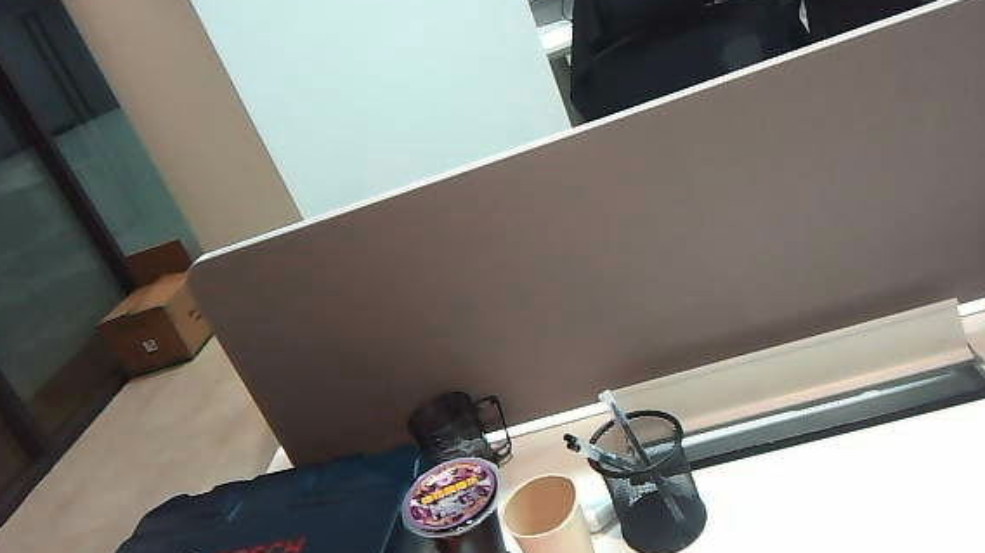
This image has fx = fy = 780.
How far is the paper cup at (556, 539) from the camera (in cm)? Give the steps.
Actual span ≈ 6.2 cm
Endpoints: (519, 549), (588, 532)
Span in pixels = √((588 - 519)² + (549 - 532)²) = 71 px
Depth = focal length · actual span / span in pixels = 780 · 6.2 / 71 = 68.1 cm
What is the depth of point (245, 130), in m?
2.102
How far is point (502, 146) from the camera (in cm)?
241.5
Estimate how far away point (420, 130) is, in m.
2.288
